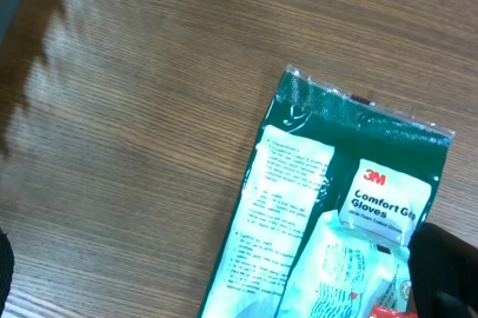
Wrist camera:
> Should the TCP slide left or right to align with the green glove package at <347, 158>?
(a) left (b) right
(b) right
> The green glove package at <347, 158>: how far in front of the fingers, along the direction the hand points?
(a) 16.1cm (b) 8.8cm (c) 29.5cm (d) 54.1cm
(a) 16.1cm
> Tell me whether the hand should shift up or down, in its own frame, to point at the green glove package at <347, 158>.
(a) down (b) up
(a) down
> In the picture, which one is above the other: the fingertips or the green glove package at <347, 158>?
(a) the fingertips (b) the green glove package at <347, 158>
(b) the green glove package at <347, 158>
